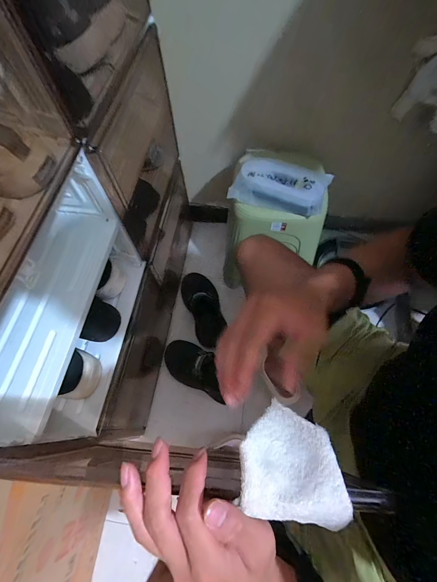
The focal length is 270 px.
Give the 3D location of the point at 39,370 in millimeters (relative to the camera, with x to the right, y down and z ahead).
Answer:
(-285, 127, 433)

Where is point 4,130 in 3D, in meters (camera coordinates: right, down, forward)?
(-0.242, -0.182, 0.307)

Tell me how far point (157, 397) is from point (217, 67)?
0.91 m

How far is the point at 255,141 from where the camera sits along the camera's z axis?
85.3 cm

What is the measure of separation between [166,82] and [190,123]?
122 millimetres

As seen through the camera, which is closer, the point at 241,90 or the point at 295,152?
the point at 241,90

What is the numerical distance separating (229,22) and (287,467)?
2.054ft

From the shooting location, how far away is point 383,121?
29.46 inches

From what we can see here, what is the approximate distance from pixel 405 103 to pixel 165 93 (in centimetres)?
61.1

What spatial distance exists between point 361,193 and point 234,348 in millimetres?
1028

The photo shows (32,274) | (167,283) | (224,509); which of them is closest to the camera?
(224,509)

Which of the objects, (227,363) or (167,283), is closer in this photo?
(227,363)

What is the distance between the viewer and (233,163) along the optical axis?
0.97 m

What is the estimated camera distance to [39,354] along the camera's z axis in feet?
1.46

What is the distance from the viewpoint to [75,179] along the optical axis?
477 mm

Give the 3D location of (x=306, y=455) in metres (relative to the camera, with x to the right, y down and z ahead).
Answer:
(0.075, 0.140, 0.231)

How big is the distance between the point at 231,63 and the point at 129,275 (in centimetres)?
52.2

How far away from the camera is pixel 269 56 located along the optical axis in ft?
1.76

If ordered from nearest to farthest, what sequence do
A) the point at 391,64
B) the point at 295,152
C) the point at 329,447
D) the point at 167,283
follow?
1. the point at 329,447
2. the point at 391,64
3. the point at 295,152
4. the point at 167,283

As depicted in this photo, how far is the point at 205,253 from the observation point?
1.21 m

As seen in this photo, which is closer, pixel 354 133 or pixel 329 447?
pixel 329 447

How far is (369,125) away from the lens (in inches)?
30.43

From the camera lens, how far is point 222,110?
2.438 ft
